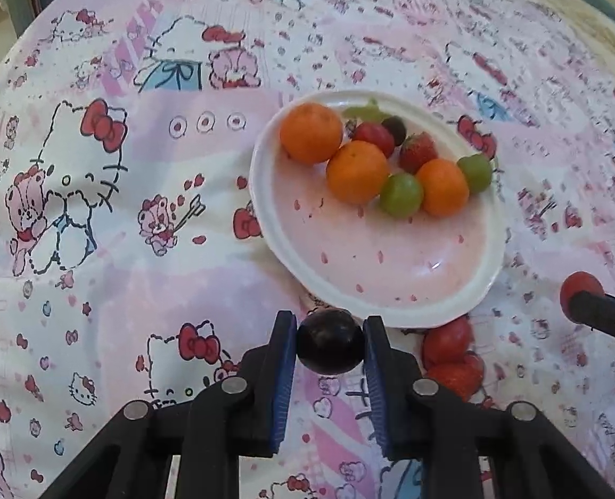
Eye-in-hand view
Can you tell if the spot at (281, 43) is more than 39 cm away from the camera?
no

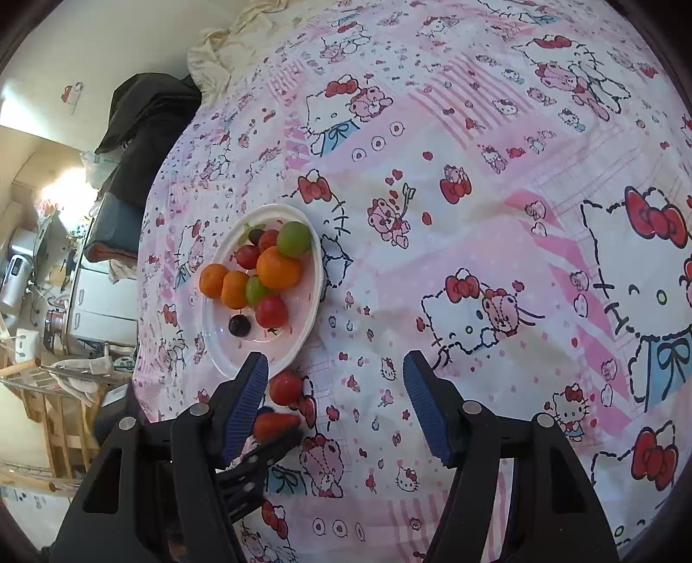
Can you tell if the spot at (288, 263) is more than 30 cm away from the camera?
no

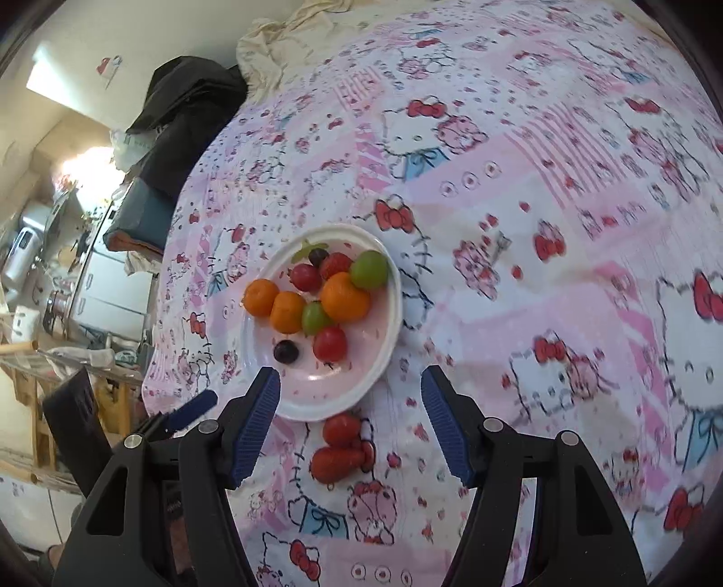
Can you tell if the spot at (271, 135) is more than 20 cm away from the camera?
yes

